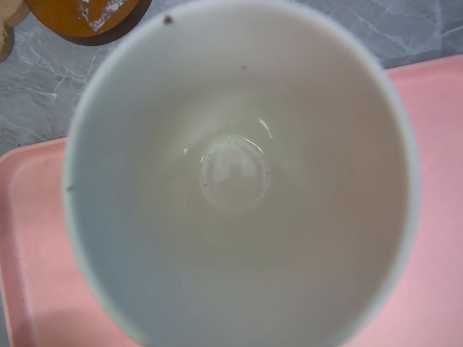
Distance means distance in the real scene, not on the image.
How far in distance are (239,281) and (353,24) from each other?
0.18m

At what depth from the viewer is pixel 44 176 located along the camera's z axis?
0.15 meters

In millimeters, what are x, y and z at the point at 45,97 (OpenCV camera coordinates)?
(-157, -60, 155)

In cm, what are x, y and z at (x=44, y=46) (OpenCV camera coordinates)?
(-15.8, -10.0, 15.4)

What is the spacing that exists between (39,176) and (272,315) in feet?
0.66

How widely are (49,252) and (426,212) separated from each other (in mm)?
291

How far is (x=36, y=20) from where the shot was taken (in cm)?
15.3

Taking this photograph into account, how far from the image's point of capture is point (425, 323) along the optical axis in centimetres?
14.9

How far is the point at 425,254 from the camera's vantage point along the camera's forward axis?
0.15 metres

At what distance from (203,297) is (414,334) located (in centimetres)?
17.6

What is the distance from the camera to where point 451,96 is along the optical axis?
0.473ft

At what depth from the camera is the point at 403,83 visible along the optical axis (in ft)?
0.47

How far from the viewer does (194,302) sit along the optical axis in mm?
63

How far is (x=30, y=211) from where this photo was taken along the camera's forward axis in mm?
155

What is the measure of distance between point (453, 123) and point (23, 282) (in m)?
0.35

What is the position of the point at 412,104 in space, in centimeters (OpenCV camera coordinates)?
(12.7, -4.6, 14.5)

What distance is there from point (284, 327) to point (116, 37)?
0.660ft

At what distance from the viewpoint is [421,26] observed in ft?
0.48
